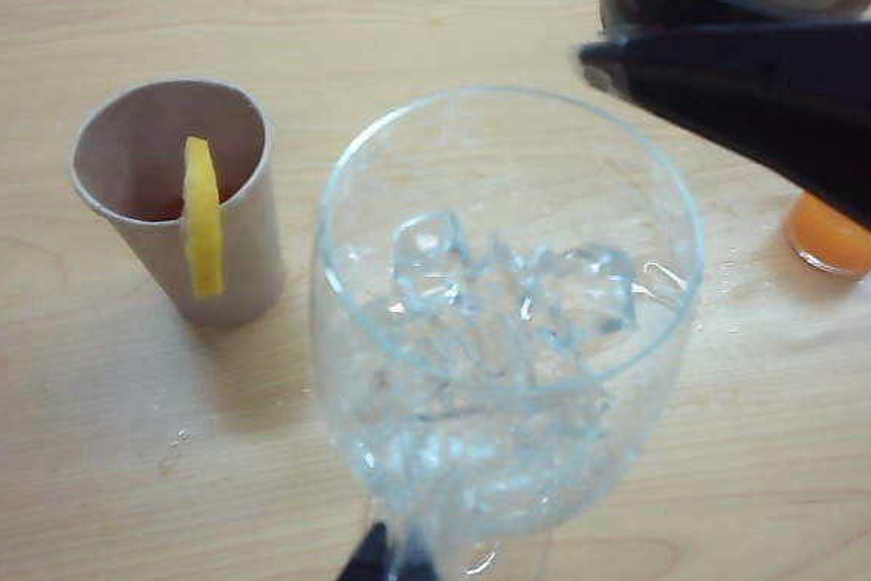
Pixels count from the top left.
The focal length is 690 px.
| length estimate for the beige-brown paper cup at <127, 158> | 4 inches. |
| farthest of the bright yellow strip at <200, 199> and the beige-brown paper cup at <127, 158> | The beige-brown paper cup. |
